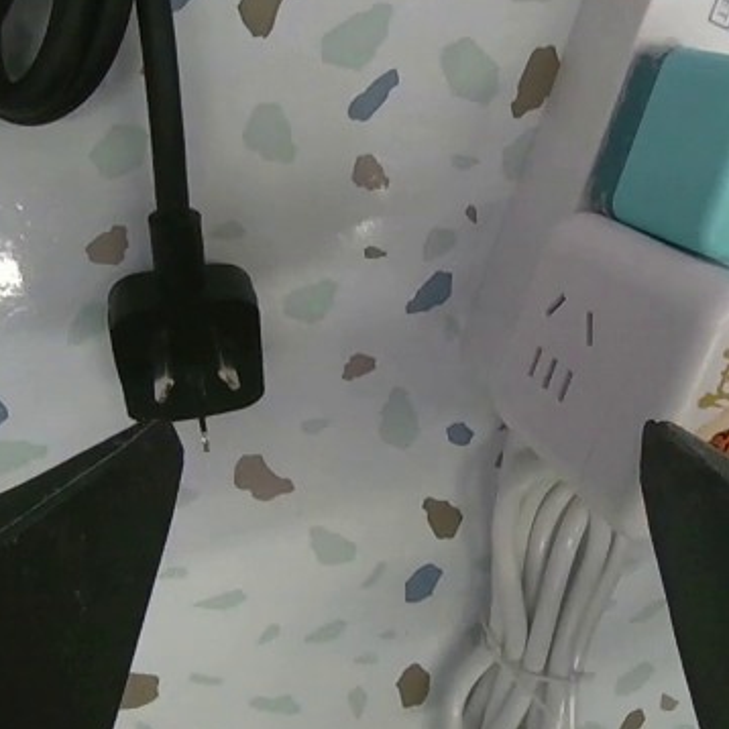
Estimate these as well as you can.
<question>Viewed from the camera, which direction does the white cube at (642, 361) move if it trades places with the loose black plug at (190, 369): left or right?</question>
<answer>Left.</answer>
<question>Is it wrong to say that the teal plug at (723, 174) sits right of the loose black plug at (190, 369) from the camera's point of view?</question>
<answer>No.</answer>
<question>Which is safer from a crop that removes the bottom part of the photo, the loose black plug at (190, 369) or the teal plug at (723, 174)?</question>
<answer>The teal plug.</answer>
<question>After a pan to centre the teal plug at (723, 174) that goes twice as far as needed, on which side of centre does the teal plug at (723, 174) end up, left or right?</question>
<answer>Left.</answer>
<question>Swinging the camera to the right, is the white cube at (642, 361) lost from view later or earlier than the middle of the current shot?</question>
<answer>Later.</answer>
